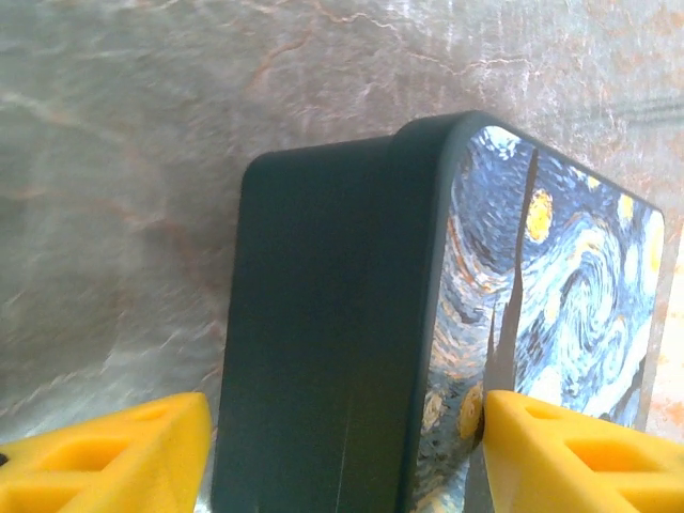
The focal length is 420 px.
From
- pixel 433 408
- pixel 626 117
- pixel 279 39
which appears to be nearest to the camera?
pixel 433 408

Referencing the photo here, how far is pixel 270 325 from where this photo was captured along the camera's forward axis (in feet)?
0.344

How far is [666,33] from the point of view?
428 millimetres

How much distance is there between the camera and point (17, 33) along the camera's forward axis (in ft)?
0.296

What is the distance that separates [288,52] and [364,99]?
3.7 centimetres

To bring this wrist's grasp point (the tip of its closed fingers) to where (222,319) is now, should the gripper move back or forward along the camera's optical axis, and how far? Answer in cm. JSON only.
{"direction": "forward", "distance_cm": 3.6}

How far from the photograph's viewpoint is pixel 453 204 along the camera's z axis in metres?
0.072

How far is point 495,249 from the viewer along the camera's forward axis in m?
0.082

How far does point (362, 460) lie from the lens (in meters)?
0.080

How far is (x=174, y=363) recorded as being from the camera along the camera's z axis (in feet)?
0.397

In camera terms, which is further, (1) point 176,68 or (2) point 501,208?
(1) point 176,68

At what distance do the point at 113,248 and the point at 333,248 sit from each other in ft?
0.196

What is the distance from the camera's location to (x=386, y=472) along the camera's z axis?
76 mm

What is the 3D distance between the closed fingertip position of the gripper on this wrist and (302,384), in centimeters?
1.1

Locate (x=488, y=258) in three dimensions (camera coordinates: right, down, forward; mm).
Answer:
(29, 0, 81)

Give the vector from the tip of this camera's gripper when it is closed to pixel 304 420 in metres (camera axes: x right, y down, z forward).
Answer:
(-0.009, 0.002, 0.000)

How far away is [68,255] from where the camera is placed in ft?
0.331

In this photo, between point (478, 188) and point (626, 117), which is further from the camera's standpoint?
point (626, 117)

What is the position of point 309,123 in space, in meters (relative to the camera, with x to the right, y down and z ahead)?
(-0.009, -0.046, 0.144)

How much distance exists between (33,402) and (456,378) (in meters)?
0.098

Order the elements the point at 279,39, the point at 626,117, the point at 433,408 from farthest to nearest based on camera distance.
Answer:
the point at 626,117
the point at 279,39
the point at 433,408

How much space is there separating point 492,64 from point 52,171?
0.205 m

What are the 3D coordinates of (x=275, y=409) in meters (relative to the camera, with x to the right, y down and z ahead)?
(-0.015, 0.037, 0.102)

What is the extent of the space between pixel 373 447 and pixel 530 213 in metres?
0.057

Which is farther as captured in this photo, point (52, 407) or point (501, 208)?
point (52, 407)

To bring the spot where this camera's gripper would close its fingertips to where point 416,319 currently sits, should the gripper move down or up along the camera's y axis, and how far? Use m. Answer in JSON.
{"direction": "up", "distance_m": 0.024}
